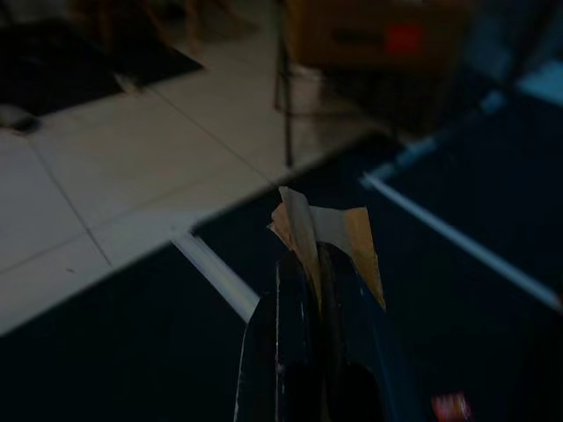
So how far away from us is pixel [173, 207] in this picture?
About 109.4 cm.
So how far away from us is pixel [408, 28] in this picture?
About 91.1 cm.
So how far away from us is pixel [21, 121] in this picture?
About 133.5 cm.
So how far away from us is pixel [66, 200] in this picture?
About 109.8 cm.
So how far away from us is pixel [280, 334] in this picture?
About 7.0 cm.
